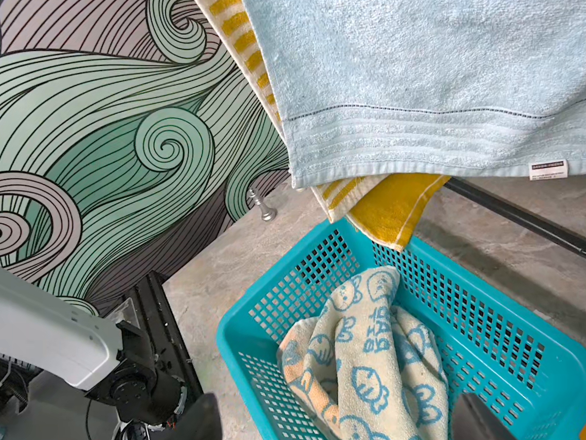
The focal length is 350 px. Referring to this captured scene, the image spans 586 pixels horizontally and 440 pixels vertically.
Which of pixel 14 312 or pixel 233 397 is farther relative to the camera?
pixel 233 397

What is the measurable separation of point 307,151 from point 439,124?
127mm

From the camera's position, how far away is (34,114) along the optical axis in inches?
23.16

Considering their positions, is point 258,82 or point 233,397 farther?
point 233,397

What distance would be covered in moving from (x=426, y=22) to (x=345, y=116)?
0.105 m

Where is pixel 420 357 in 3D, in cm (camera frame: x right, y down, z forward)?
(15.4, 15.4, 40.3)

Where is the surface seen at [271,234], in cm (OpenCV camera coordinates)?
(-3.9, 2.6, 70.7)

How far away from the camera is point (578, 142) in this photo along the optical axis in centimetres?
27.0

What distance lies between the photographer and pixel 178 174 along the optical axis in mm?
739

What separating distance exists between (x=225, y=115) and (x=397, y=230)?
18.37 inches

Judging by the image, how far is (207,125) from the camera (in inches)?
28.60

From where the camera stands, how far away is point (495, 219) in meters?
0.499

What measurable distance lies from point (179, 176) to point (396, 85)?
554mm

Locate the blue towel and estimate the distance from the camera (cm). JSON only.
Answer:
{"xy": [444, 46], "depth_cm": 25.2}

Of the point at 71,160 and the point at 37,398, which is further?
the point at 37,398

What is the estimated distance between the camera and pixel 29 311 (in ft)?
1.241

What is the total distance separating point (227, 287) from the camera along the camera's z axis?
2.184 ft

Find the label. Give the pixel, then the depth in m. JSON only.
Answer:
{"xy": [549, 169], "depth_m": 0.288}

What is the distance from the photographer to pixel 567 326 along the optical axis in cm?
37.4
